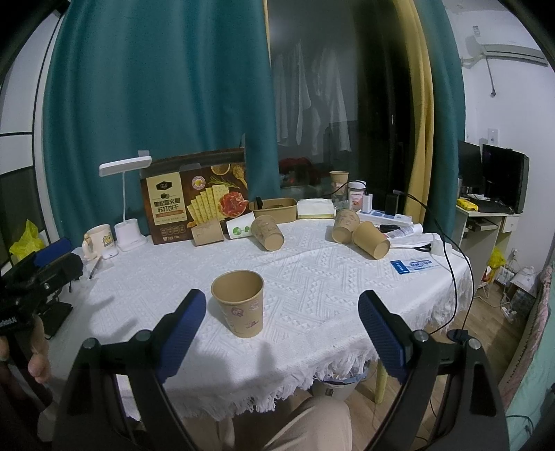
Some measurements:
- From the camera, how far is the point @ (385,218) (millimetres)?
= 651
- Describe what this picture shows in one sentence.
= A wide-angle view over a table with a white lace-edged cloth holding paper cups, a lamp, boxes and other items, with a gripper's two dark fingers in the foreground and teal and yellow curtains by a dark window behind.
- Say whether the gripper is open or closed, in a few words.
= The gripper is open.
- Tell me: the point at (418,346) or the point at (313,401), which is nearer the camera?
= point at (418,346)
- Check whether the distance from the camera to the point at (322,123) exceeds 2000 millimetres.
= No.
- Measure how far the point at (198,223) and the point @ (385,218) are from each other. (Unit: millimetres)
= 613
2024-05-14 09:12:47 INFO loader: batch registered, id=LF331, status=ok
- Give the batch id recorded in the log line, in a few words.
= LF331
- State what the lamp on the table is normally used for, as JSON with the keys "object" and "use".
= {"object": "lamp", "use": "lighting up a work area"}
